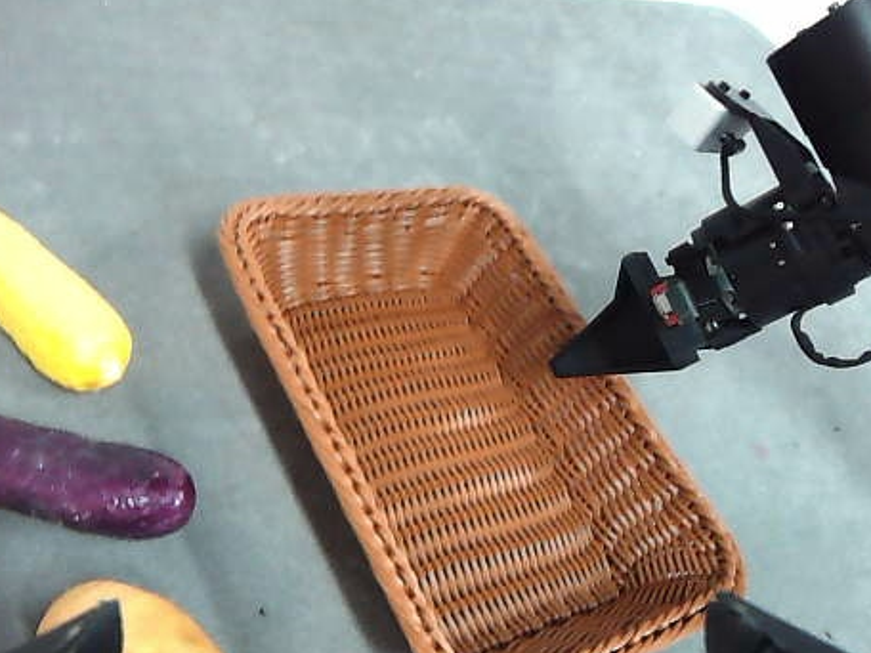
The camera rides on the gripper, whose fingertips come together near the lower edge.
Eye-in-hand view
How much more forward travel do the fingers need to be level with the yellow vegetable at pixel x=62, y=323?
about 28.9 cm
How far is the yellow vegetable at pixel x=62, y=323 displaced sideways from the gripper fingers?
left by 16.7 cm
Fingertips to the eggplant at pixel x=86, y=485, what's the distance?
about 27.9 cm
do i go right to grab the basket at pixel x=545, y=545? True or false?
true
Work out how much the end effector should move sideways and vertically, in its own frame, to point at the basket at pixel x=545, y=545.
right by 7.1 cm; down by 14.6 cm
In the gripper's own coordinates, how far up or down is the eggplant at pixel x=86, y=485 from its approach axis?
down by 7.3 cm
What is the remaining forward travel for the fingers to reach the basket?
about 31.7 cm
